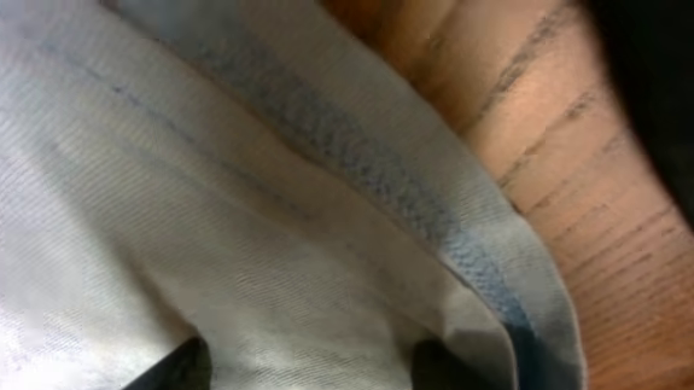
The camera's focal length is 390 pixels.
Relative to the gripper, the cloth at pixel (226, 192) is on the left.
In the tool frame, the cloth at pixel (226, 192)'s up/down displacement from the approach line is 48 mm up.
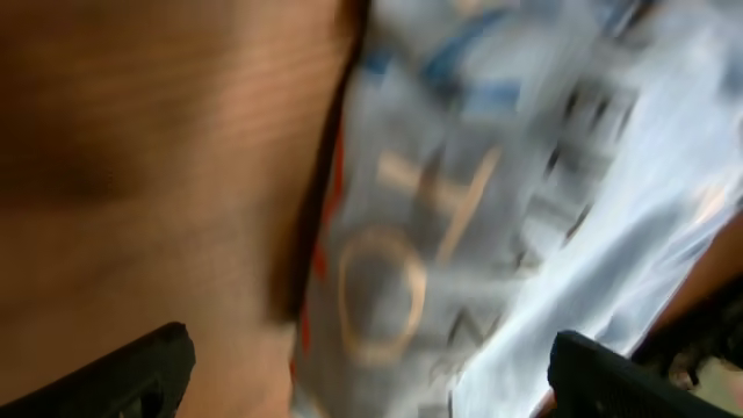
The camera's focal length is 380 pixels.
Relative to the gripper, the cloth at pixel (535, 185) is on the right.
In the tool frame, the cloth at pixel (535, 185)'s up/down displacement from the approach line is 27 mm up.
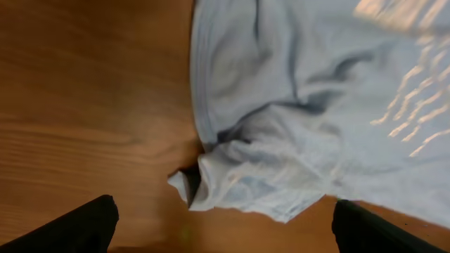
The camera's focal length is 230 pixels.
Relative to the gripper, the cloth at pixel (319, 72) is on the right.
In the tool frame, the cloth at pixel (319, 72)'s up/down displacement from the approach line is 26 mm up.
